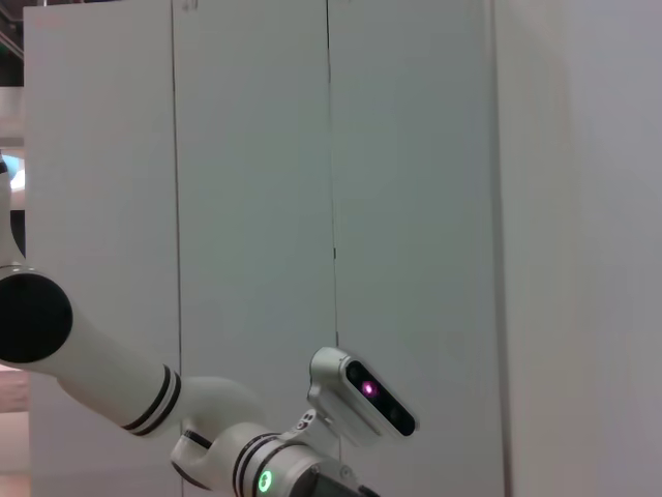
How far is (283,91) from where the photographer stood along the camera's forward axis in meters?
1.469

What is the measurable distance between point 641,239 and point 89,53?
51.04 inches

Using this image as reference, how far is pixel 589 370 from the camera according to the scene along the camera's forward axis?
966 mm

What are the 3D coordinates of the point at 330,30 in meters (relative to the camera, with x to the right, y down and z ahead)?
(-0.018, -0.515, 1.466)

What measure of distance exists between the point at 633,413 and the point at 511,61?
772 millimetres

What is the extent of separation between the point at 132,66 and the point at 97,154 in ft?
0.741

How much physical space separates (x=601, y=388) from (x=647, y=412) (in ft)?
0.387

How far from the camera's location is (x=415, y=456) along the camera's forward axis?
1399 mm

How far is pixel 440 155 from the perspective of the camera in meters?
1.423

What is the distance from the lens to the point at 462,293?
4.599 ft

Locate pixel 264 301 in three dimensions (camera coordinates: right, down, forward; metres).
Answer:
(-0.171, 0.116, 1.451)

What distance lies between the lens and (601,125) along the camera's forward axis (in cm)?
88.4

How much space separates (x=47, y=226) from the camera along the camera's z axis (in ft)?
4.945

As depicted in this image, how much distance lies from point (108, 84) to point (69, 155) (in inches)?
7.61

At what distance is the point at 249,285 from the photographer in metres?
1.456

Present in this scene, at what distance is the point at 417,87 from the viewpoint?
143.7 centimetres

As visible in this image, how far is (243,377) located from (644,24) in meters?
1.070

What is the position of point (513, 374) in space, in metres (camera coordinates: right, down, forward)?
(0.371, 0.259, 1.331)
